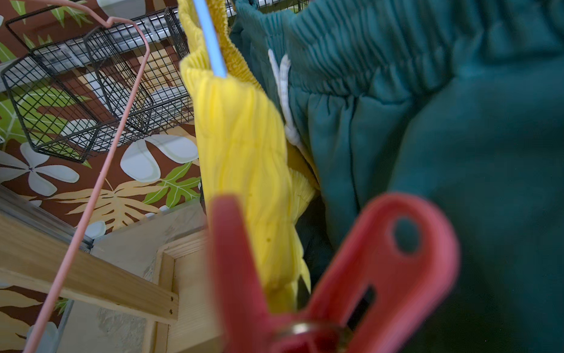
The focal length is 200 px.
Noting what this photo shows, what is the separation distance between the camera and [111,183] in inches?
20.48

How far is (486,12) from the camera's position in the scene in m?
0.05

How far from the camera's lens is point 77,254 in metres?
0.25

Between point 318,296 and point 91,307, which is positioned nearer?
point 318,296

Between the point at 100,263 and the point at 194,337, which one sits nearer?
the point at 100,263

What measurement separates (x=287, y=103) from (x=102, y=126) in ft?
1.48

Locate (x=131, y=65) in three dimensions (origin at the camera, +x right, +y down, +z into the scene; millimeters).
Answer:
(-277, -192, 369)

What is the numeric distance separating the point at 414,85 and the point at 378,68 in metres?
0.01

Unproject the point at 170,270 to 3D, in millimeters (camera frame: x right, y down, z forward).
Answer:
(-248, 196, 456)

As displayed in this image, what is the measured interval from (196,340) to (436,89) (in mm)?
480

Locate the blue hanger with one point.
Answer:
(210, 39)

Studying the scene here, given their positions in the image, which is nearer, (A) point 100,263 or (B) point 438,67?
(B) point 438,67

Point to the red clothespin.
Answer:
[383,270]

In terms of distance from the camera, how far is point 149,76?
15.59 inches

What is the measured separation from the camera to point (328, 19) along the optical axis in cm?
7.6

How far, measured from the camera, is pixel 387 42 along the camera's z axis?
0.213 feet

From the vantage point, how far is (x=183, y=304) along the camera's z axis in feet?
1.37

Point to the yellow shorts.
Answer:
[242, 144]

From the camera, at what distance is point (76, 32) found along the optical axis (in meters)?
0.32

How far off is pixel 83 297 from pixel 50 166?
368 mm
